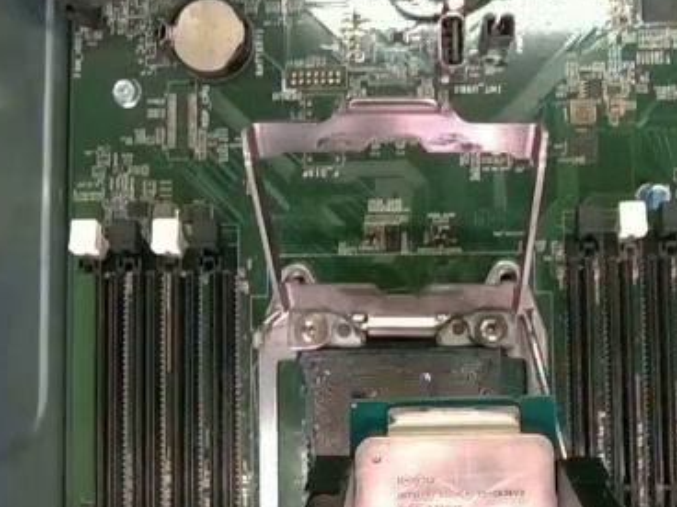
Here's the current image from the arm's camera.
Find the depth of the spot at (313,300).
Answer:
Depth: 19.3 cm.
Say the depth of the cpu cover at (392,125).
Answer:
That's 19.3 cm.
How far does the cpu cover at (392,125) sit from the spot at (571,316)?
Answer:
6.9 cm or so.
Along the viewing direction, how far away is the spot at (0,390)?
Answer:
I'd say 18.1 cm.
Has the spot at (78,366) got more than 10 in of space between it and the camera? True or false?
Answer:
False
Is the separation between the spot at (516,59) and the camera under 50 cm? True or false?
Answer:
True
